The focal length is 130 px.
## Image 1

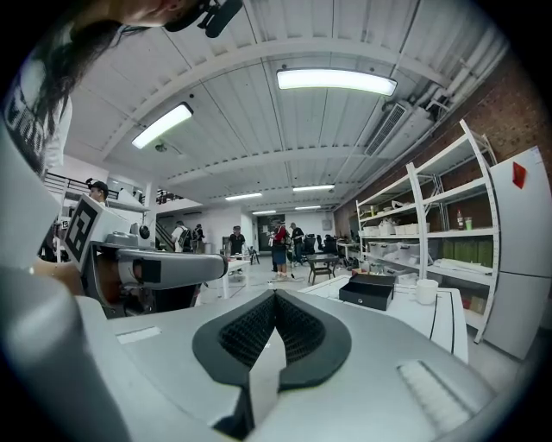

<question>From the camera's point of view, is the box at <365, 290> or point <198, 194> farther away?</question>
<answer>point <198, 194></answer>
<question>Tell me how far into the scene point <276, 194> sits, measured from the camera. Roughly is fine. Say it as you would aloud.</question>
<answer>four hundred ninety-two centimetres</answer>
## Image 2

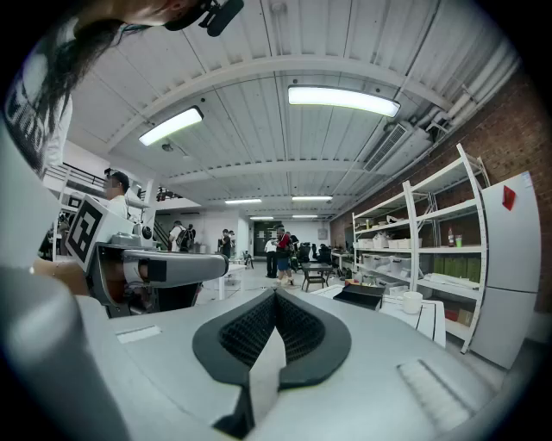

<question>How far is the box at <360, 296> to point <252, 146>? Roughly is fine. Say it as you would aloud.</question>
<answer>two hundred sixty-two centimetres</answer>
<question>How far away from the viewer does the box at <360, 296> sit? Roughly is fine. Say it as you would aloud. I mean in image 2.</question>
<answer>sixty-two centimetres</answer>
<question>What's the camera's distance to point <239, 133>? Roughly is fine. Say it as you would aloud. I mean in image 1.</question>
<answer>one hundred ninety-five centimetres</answer>
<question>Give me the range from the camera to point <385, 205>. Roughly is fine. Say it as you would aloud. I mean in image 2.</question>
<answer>two hundred thirteen centimetres</answer>
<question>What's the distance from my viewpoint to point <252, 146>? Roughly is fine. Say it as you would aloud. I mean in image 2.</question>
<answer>two hundred twenty-two centimetres</answer>
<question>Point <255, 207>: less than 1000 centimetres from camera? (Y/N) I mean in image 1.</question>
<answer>Y</answer>
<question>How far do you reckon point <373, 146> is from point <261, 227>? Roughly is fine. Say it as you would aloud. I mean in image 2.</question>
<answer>four hundred ninety-two centimetres</answer>
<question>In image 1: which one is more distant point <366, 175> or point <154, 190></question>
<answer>point <366, 175></answer>
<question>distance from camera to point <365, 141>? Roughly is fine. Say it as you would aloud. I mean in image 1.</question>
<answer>two hundred ten centimetres</answer>
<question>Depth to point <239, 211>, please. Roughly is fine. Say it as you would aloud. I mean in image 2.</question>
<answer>five hundred fifty-eight centimetres</answer>
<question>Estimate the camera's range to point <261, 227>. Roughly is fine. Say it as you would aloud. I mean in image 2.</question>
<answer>five hundred seventy-nine centimetres</answer>
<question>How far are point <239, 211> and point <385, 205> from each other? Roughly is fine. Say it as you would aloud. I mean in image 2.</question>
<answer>five hundred eight centimetres</answer>
